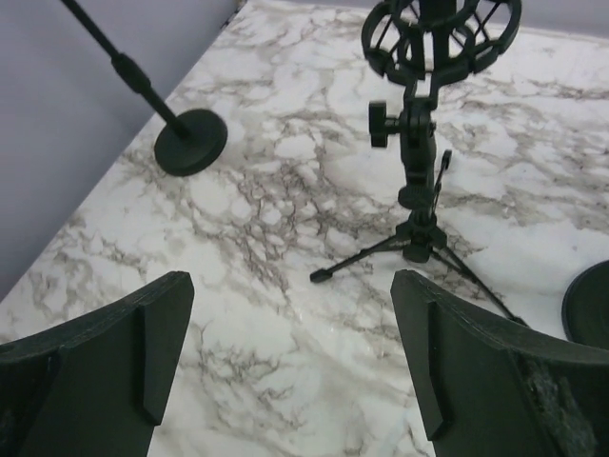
the stand at x=191, y=142 left or right of hand - left
forward gap from the fingertips along the approach axis to the stand at x=191, y=142 - 338 millimetres
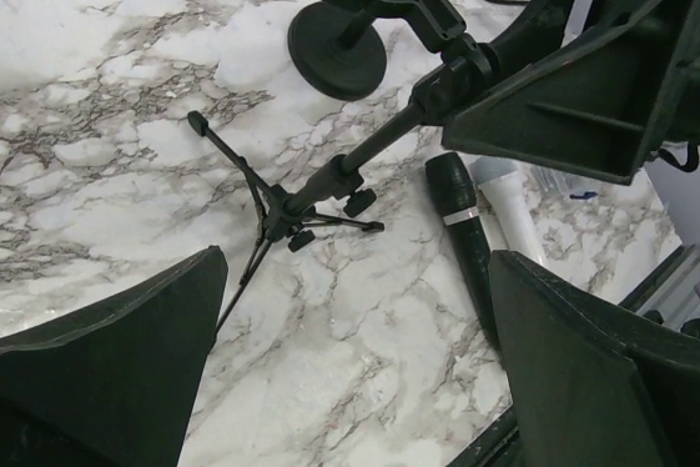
the black microphone at x=451, y=189 left or right of hand - right
forward gap from the fingertips along the approach axis to the black microphone at x=451, y=189 - 245 millimetres
